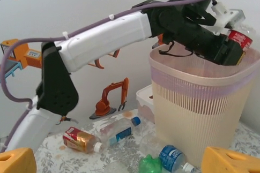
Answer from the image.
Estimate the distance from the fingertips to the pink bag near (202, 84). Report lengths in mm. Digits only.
402
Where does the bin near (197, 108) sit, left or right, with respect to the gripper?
right
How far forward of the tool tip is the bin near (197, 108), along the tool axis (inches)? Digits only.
13.5
